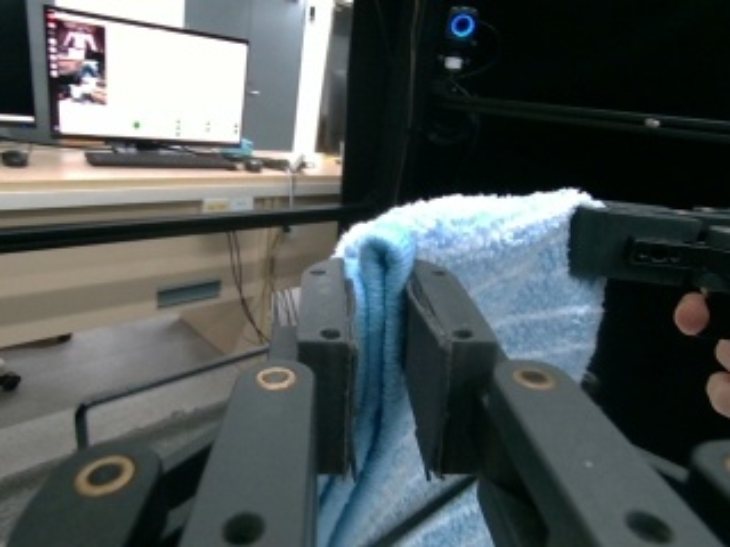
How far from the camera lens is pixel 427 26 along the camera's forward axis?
1.300 m

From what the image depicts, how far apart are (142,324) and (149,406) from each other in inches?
23.00

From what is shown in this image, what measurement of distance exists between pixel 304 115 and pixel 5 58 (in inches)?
140.75

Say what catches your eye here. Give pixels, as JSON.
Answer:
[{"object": "towel", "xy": [477, 283]}]

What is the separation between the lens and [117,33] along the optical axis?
138.0cm

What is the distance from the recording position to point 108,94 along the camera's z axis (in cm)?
142.2

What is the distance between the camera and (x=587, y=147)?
120.8cm

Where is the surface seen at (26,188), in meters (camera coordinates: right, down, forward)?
(-0.760, -0.192, 1.043)

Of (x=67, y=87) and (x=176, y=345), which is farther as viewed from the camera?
(x=176, y=345)

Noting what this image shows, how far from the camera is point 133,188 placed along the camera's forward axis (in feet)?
3.921

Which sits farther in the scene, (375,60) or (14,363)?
(14,363)

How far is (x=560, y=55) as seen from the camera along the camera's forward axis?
1211 millimetres

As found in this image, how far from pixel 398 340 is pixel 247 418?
0.046m

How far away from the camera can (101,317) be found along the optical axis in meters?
1.308

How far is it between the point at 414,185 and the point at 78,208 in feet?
2.948

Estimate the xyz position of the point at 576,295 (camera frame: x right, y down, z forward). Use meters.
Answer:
(0.075, 0.008, 0.185)

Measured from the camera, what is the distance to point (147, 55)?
1449mm

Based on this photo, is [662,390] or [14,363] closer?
[662,390]
